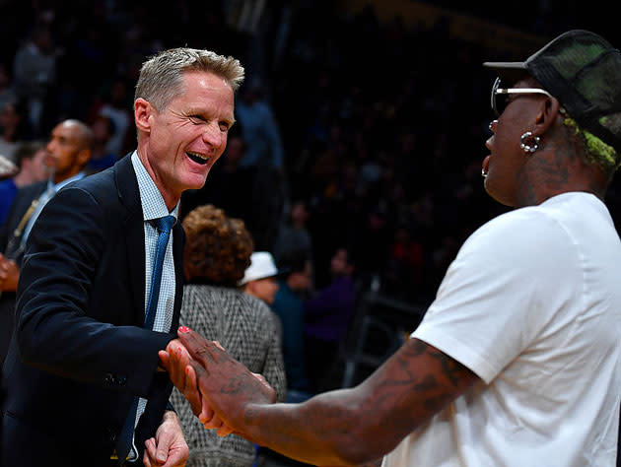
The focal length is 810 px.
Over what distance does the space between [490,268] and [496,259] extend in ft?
0.07

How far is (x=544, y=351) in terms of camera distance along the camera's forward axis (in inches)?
64.1

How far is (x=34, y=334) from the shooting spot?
2012mm

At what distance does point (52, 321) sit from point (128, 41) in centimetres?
954

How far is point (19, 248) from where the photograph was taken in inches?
164

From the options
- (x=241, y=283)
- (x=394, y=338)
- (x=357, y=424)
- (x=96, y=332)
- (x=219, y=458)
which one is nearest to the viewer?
(x=357, y=424)

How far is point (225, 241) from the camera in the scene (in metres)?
3.87

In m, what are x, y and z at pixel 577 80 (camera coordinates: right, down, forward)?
(0.57, -0.33, 1.73)

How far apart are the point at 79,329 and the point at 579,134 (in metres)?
1.26

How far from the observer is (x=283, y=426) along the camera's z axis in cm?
172

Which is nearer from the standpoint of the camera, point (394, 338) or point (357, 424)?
point (357, 424)

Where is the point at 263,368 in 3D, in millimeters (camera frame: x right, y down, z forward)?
(-224, 650, 3875)

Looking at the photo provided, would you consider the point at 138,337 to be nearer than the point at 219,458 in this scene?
Yes

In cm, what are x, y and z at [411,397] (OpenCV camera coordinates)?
(20, 32, 159)

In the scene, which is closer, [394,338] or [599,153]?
[599,153]

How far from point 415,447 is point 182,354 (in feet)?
2.15

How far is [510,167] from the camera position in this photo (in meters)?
1.84

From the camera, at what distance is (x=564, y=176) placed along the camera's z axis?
1.76 m

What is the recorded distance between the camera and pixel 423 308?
8492 mm

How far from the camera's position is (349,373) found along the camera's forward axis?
7836 mm

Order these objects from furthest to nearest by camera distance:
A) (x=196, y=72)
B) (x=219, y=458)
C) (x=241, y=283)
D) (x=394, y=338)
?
(x=394, y=338)
(x=241, y=283)
(x=219, y=458)
(x=196, y=72)

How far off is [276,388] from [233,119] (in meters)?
1.72

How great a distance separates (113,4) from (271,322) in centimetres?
963
